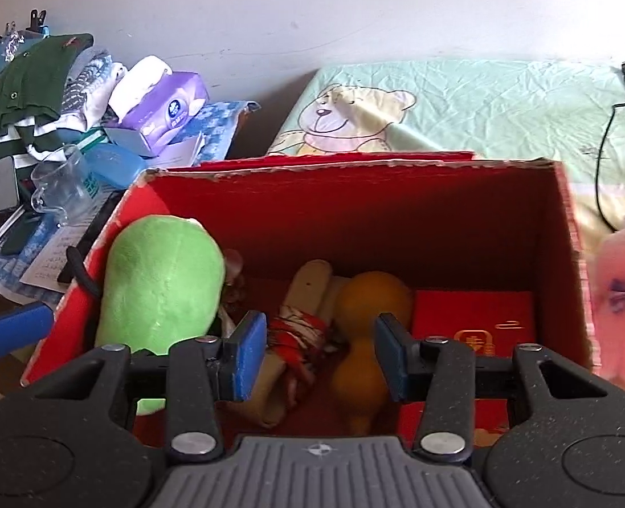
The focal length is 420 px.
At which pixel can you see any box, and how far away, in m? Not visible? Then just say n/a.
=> (558, 254), 0.20m
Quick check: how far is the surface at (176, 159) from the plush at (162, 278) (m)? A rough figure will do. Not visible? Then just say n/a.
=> 0.38m
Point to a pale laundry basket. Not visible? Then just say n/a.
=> n/a
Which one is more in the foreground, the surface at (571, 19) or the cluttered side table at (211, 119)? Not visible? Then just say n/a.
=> the surface at (571, 19)
